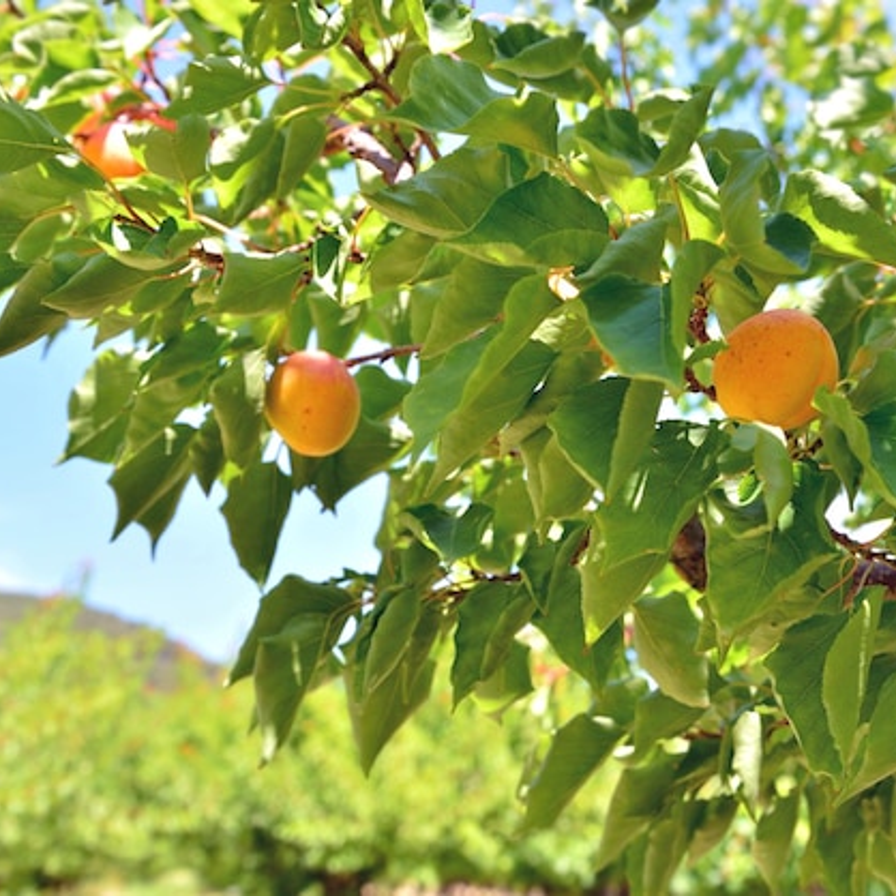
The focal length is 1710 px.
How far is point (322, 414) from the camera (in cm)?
73.3
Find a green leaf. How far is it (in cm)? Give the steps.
Position in the image: (644, 521)
Edge pixels: (588, 637), (697, 427)
Span in pixels = sqrt((697 - 588)^2 + (637 - 427)^2) = 237 px
True span: about 7.7 cm
Distance = focal length * true span / span in pixels = 1710 * 7.7 / 237 = 55.6 cm
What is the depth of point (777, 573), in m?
0.55
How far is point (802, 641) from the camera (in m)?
0.60
